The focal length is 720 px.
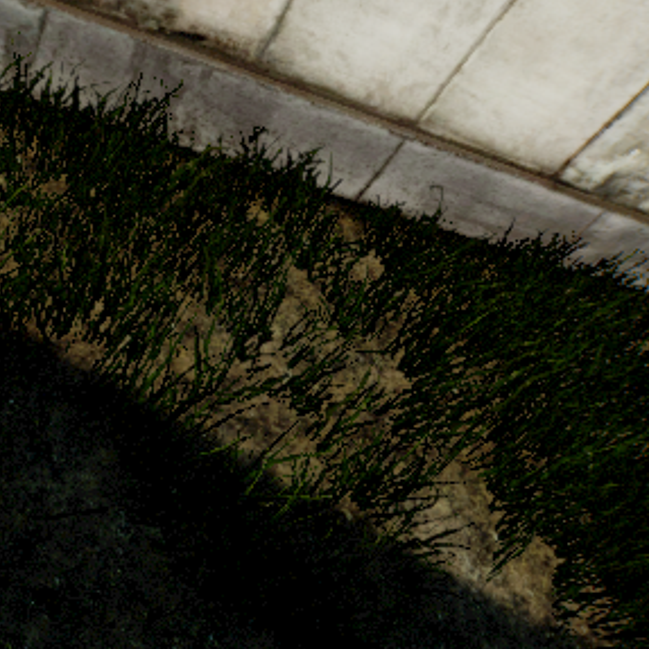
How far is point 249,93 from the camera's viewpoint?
4.51 meters

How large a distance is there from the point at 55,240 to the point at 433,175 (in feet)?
9.02

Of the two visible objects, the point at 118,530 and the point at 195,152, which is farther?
the point at 195,152

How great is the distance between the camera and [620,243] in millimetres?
6243

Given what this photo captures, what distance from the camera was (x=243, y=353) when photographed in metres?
4.10

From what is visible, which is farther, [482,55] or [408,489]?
[482,55]

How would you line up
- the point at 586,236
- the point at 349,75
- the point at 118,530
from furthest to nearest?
the point at 586,236 → the point at 349,75 → the point at 118,530

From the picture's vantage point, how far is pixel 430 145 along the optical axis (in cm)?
510

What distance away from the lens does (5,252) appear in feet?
12.1

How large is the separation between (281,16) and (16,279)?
213cm

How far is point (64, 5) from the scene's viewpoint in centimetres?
386

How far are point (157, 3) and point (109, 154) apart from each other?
2.94ft

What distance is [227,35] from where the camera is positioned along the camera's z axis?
13.8 feet

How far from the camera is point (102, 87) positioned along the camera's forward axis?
4287 mm

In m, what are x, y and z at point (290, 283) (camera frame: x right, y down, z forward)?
(-0.25, -0.28, 4.79)

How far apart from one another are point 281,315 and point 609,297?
267 cm

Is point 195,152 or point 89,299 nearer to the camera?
point 89,299

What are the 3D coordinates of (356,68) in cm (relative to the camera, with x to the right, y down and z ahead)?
(16, -159, 454)

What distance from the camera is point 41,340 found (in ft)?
11.6

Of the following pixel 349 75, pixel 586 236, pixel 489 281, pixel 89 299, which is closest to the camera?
pixel 89 299

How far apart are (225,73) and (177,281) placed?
1.31m

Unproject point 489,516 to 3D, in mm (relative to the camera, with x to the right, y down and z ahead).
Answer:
(933, 1130, 4511)

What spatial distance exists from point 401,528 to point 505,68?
2.89 metres
